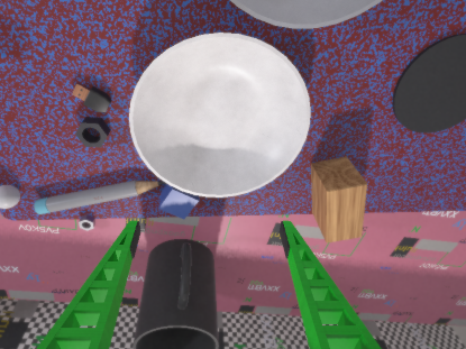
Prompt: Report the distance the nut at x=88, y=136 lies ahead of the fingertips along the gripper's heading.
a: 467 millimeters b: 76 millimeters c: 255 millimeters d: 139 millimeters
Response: d

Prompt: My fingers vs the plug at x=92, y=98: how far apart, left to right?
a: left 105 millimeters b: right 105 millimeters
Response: a

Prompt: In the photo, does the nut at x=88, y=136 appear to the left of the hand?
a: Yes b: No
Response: a

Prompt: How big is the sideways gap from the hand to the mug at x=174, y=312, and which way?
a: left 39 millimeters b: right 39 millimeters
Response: a

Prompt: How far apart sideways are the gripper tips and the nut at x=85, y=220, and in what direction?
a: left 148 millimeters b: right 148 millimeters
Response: a

